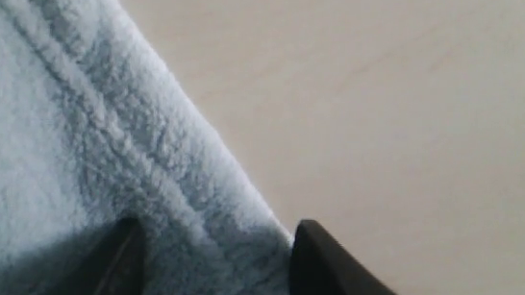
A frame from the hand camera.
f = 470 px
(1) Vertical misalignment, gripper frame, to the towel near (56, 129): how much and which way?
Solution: You need 3.4cm up.
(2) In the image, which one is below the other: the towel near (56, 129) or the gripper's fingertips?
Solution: The gripper's fingertips appear below the towel near (56, 129) in the image.
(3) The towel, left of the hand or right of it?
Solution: Should be left.
